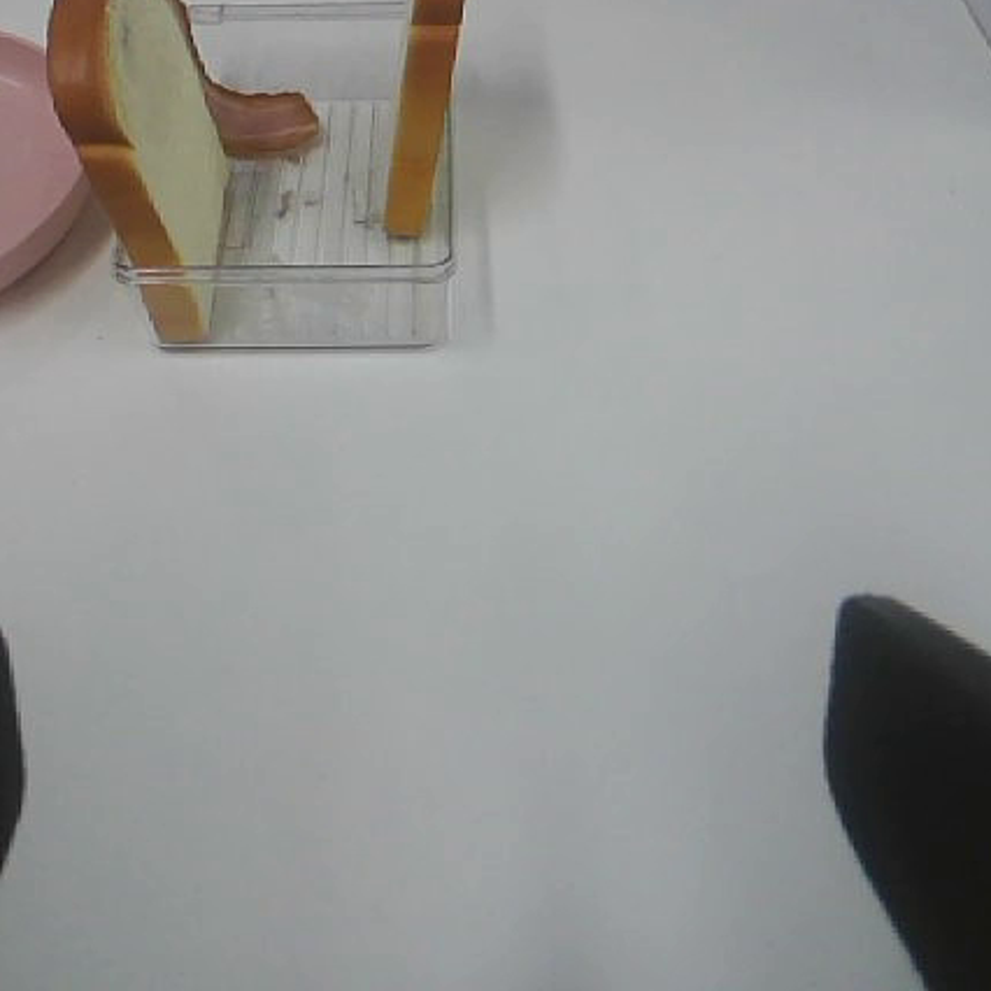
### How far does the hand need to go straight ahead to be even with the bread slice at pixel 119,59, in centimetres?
Something like 31.4cm.

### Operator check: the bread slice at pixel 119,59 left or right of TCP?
Left, that's it.

